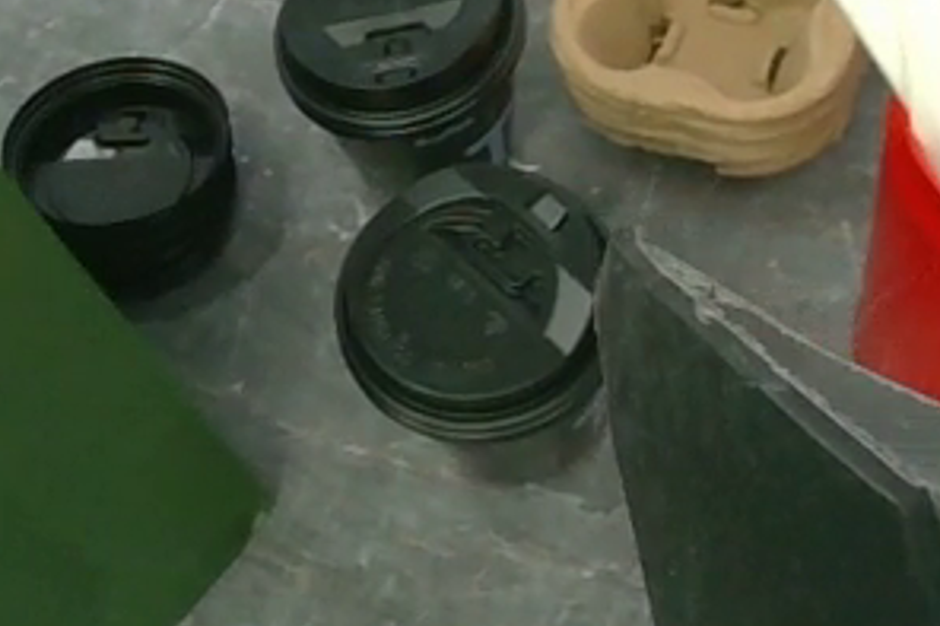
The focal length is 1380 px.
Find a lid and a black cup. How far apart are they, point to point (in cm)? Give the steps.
Lid: pixel (471, 265), depth ≈ 42.2 cm
Black cup: pixel (395, 33), depth ≈ 47.8 cm
Offset across the image ≈ 7.7 cm
Depth offset = 47.8 - 42.2 = 5.6 cm
Distance = sqrt(offset across the image^2 + depth offset^2) = sqrt(7.7^2 + 5.6^2) = 9.5 cm
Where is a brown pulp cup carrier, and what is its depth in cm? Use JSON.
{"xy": [687, 96], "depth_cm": 46.3}
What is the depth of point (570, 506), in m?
0.473
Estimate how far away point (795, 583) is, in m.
0.092
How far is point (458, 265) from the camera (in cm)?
42.1
